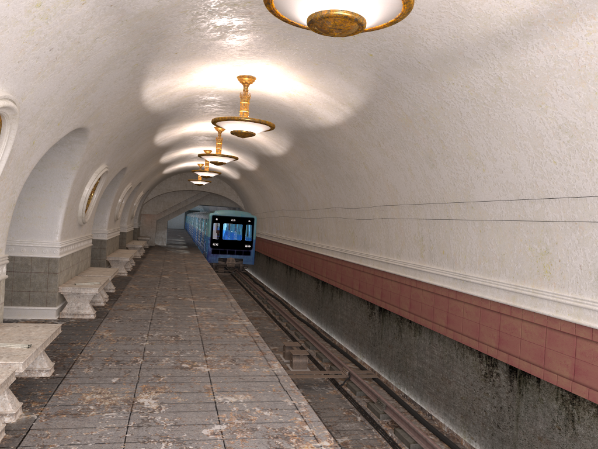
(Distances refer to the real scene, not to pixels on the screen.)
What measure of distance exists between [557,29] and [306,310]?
12.1 metres

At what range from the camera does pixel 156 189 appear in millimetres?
26410

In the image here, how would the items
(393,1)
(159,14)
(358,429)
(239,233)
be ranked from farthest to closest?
(239,233) → (358,429) → (159,14) → (393,1)

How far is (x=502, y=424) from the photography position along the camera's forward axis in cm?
618

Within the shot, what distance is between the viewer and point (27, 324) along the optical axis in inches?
218

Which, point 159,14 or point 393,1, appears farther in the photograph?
point 159,14

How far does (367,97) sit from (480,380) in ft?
13.4

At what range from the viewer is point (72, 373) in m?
5.59

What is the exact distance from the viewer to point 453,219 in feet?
23.4

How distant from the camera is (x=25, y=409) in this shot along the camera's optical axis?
4517mm

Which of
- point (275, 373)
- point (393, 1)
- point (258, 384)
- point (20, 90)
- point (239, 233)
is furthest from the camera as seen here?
point (239, 233)

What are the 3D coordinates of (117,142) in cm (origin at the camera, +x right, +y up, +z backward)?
(-331, 148, -942)

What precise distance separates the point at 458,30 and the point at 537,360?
350 centimetres

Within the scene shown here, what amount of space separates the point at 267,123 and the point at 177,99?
205cm

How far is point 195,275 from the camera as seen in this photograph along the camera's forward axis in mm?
15529

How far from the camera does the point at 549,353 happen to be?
211 inches

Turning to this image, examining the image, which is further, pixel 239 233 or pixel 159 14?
pixel 239 233

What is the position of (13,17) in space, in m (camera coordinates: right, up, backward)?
(-1.87, 1.35, -3.38)

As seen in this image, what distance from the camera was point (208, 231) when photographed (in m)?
23.1

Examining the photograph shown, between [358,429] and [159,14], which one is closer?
[159,14]

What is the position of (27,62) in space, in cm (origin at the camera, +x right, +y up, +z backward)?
(-212, 126, -404)

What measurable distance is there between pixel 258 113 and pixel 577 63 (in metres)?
7.27

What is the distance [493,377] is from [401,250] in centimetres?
296
